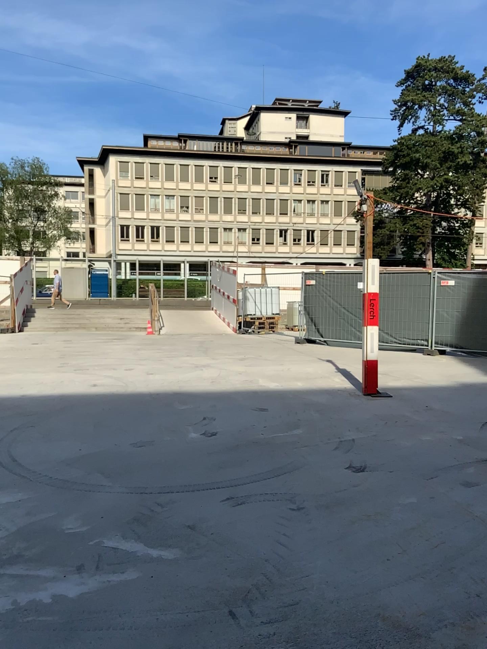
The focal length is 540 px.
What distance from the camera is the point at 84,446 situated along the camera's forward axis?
4.96 m

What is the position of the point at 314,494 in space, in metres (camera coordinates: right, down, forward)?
(0.55, 1.35, 4.11)

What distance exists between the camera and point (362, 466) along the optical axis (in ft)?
15.4

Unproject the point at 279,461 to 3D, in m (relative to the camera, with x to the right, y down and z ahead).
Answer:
(0.32, 1.28, 4.77)

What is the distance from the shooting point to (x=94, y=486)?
417 centimetres

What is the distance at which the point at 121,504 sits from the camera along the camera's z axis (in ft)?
12.7

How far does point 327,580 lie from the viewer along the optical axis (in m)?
2.91

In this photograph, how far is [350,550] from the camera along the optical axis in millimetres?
3244

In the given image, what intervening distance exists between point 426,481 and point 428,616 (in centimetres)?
184

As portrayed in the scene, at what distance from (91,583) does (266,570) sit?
0.95 meters

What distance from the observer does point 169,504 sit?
3889 millimetres

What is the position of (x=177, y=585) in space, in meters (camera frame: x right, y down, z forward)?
(-0.34, 1.42, 2.85)

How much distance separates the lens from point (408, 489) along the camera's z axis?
165 inches

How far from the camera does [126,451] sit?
4.88 m
